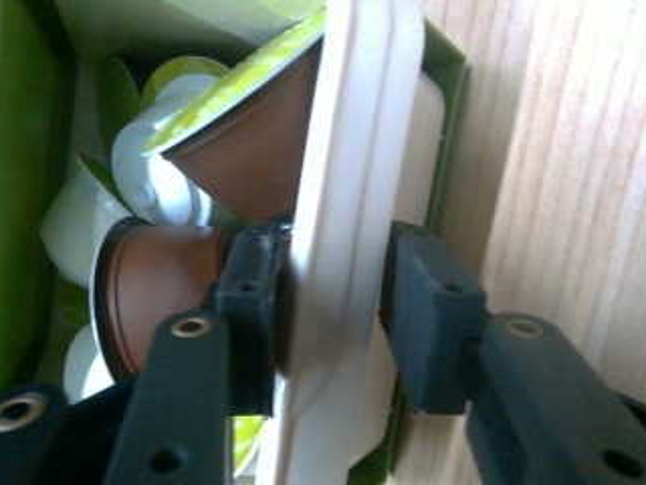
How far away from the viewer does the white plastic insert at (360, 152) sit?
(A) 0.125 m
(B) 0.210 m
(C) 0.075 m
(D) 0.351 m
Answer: (C)
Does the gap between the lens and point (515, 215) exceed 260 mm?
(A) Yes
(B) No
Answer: (B)
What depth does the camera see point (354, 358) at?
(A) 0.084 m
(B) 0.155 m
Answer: (A)
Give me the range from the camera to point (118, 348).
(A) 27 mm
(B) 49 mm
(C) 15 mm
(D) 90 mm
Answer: (D)
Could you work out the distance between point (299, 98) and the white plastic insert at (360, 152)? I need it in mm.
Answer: 21 mm
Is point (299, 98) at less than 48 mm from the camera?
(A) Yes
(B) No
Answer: (B)
